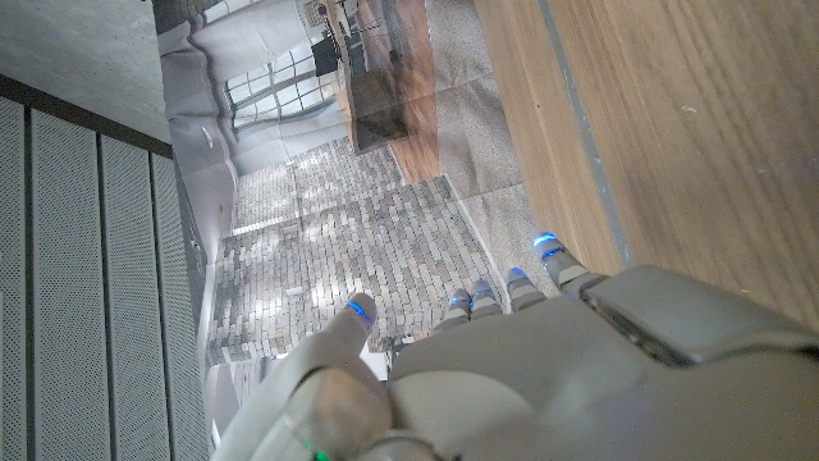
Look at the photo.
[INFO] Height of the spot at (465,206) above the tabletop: 108 mm.
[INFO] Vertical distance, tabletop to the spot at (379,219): 289 mm.
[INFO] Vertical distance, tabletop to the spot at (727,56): 0 mm.
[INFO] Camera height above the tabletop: 114 mm.
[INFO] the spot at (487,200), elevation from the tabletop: 65 mm.
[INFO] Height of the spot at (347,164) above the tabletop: 335 mm.
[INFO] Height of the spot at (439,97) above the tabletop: 108 mm.
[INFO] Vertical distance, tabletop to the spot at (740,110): 0 mm.
